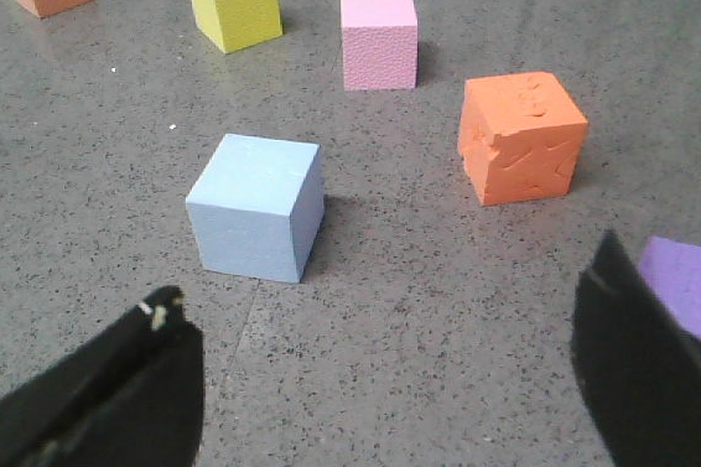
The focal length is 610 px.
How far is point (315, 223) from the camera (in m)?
0.380
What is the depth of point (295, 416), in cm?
29.7
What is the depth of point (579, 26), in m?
0.589
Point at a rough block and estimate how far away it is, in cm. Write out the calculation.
Location: (378, 20)
Edge pixels: (342, 40), (416, 40)
Size in pixels = 416 - 342 = 74 px
True size ≈ 5.9 cm
Distance = focal length * true size / size in pixels = 610 * 5.9 / 74 = 48.6 cm
